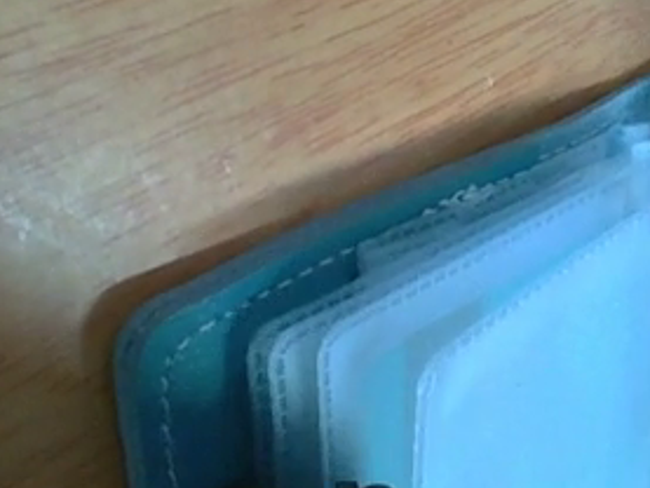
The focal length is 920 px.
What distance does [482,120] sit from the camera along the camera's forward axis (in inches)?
4.30

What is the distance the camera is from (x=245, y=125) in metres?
0.09

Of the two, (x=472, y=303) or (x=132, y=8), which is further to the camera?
(x=472, y=303)

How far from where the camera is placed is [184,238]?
8.4 centimetres

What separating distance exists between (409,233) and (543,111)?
0.03 meters

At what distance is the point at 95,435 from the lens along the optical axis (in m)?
0.08

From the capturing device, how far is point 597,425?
12.4cm

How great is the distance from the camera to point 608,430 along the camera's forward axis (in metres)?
0.13

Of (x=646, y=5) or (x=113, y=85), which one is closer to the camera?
(x=113, y=85)

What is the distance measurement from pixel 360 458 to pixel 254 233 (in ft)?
0.08

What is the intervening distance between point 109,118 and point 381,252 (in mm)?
32

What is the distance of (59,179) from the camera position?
2.89 inches

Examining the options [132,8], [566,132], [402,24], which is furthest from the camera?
[566,132]

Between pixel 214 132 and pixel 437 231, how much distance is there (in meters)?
0.03

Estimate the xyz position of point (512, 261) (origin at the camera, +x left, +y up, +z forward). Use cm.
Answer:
(-2.0, -0.2, 10.1)

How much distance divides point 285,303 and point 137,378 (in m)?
0.02

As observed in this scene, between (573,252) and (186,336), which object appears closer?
(186,336)

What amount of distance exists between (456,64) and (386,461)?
4.4 centimetres

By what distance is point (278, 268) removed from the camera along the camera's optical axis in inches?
3.46

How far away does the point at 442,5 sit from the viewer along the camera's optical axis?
98 millimetres

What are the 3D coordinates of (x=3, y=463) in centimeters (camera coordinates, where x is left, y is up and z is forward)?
(2.8, -1.9, 7.8)

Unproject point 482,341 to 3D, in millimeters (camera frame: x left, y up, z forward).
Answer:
(-17, -10, 98)

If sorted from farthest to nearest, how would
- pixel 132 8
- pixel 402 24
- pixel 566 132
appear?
1. pixel 566 132
2. pixel 402 24
3. pixel 132 8
